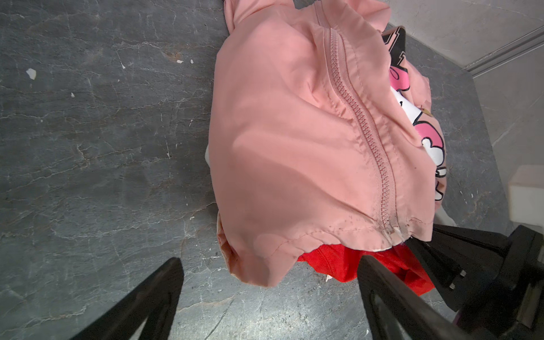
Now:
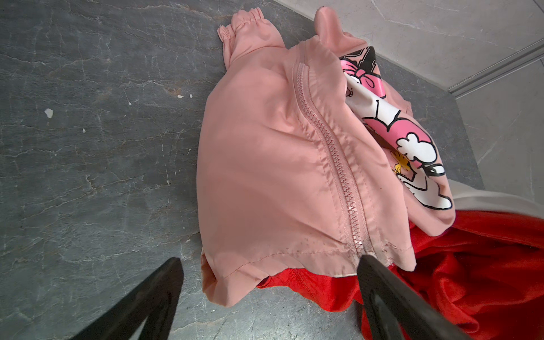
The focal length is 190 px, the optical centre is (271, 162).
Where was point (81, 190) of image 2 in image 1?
[73, 160]
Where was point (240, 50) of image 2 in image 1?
[247, 9]
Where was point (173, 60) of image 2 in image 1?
[171, 20]
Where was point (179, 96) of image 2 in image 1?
[179, 61]
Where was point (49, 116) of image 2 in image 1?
[32, 78]
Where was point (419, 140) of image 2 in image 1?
moved
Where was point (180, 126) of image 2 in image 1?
[180, 94]
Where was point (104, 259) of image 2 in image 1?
[101, 235]
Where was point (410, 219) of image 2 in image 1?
moved
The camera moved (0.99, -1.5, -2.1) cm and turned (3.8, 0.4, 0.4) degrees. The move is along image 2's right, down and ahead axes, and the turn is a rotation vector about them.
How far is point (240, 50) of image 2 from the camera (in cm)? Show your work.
In image 1: (247, 9)
Lens distortion: small, but non-square pixels can throw off triangulation
Depth by eye ≈ 28.3 cm
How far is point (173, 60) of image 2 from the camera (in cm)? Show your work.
In image 1: (171, 20)
Lens distortion: small, but non-square pixels can throw off triangulation
Depth by eye ≈ 27.1 cm
